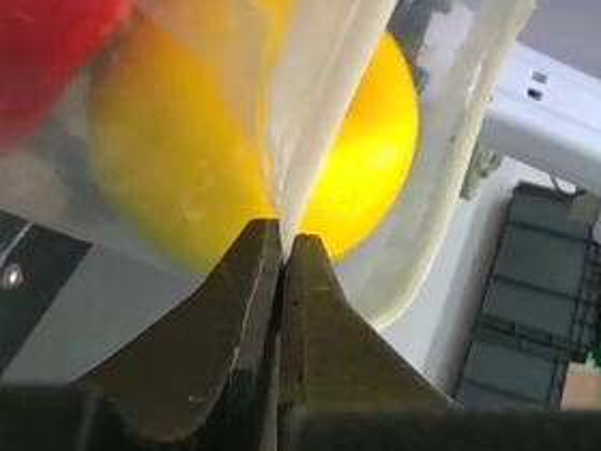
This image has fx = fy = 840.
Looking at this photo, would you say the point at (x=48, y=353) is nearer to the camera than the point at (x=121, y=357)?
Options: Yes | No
No

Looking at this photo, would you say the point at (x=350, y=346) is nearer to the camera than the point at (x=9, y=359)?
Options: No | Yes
Yes

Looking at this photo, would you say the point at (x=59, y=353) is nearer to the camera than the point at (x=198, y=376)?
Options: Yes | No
No

